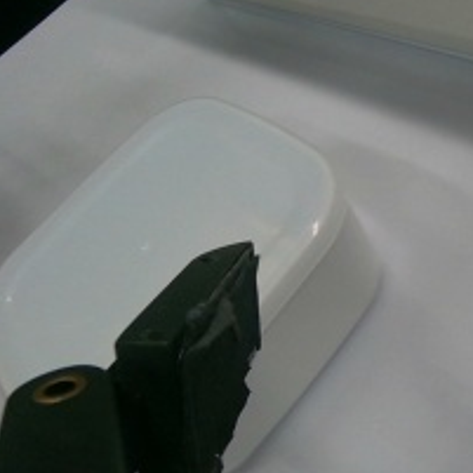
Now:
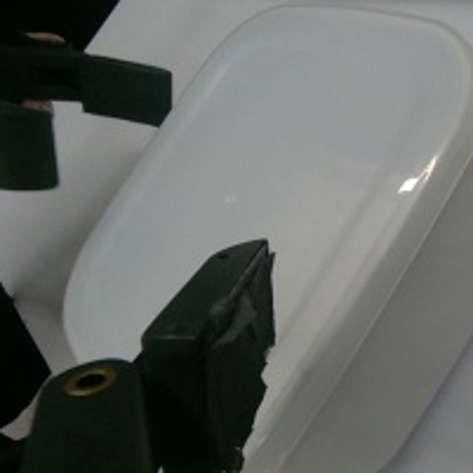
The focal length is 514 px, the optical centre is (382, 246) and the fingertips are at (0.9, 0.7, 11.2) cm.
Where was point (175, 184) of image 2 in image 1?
[96, 231]
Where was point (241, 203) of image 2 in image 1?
[155, 251]
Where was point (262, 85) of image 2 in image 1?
[179, 164]
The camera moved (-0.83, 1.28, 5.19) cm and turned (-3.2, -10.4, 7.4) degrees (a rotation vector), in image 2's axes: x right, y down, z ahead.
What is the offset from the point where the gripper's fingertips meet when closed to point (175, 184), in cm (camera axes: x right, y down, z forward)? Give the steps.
Match in image 1: (96, 231)
Lens distortion: small
Without the rotation = (96, 231) rotated by (3.2, 10.4, -7.4) degrees = (206, 233)
Shift in y = 233 - 184 = 49 px
Pixels from centre = 233 - 246 = -13 px
Depth = (focal length * move down - pixels from centre * move ahead) / shift = (514 * 1.28 - (-13) * 5.19) / 49 = (657.92 - (-67.47)) / 49 = 725.39 / 49 = 14.8 cm
Right of the camera = (x - centre x) * depth / focal length = (175 - 382) * 14.8 / 514 = -6.0 cm
Down from the camera = (y - centre y) * depth / focal length = (184 - 246) * 14.8 / 514 = -1.8 cm
From the fingertips = (right, down, depth) - fingertips = (-6.0, -1.8, 14.8) - (0.9, 0.7, 11.2) = (-6.9, -2.5, 3.6) cm
Between the fingers? no
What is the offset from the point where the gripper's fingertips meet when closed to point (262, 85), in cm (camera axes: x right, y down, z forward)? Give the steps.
Match in image 1: (179, 164)
Lens distortion: small
Without the rotation = (179, 164) rotated by (3.2, 10.4, -7.4) degrees = (269, 159)
Shift in y = 159 - 85 = 74 px
Pixels from centre = 159 - 246 = -87 px
Depth = (focal length * move down - pixels from centre * move ahead) / shift = (514 * 1.28 - (-87) * 5.19) / 74 = (657.92 - (-451.53)) / 74 = 1109.45 / 74 = 15.0 cm
Right of the camera = (x - centre x) * depth / focal length = (262 - 382) * 15.0 / 514 = -3.5 cm
Down from the camera = (y - centre y) * depth / focal length = (85 - 246) * 15.0 / 514 = -4.7 cm
From the fingertips = (right, down, depth) - fingertips = (-3.5, -4.7, 15.0) - (0.9, 0.7, 11.2) = (-4.4, -5.4, 3.8) cm
Between the fingers? no
